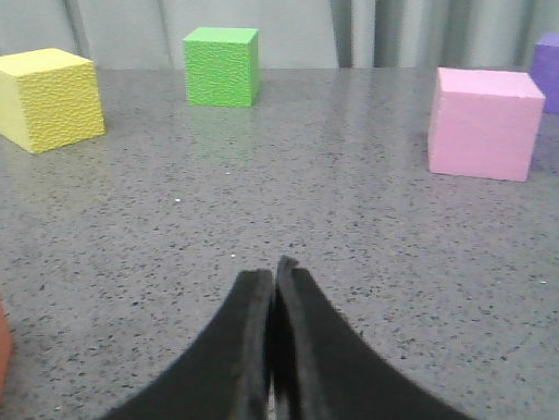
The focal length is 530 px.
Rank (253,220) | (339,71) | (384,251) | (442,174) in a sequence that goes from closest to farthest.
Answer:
(384,251) < (253,220) < (442,174) < (339,71)

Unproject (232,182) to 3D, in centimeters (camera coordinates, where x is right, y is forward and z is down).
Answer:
(-3.2, 36.0, -1.9)

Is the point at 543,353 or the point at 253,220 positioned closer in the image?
the point at 543,353

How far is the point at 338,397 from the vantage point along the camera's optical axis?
0.227 ft

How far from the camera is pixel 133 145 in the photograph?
41.4 centimetres

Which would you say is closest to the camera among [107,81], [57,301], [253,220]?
[57,301]

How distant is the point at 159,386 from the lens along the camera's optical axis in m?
0.07

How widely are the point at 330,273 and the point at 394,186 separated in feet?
0.36

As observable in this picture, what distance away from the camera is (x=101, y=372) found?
215 mm

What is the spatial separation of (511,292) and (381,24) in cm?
45.1

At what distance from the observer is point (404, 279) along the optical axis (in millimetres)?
270

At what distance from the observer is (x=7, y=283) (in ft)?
0.86

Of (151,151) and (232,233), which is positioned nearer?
(232,233)

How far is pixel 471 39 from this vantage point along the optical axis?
2.097ft

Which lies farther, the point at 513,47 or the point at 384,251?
the point at 513,47

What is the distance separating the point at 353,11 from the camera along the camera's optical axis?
605 mm

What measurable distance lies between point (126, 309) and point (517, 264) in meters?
0.20

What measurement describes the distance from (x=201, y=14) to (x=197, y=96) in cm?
14.7

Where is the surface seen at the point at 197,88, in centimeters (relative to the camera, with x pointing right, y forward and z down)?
(-7.6, 49.0, -11.3)

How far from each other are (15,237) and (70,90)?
0.14m

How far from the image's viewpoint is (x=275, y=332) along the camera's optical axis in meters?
0.11

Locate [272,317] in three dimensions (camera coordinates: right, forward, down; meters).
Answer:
(-0.001, 0.111, 0.022)

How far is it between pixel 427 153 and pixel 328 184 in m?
0.10
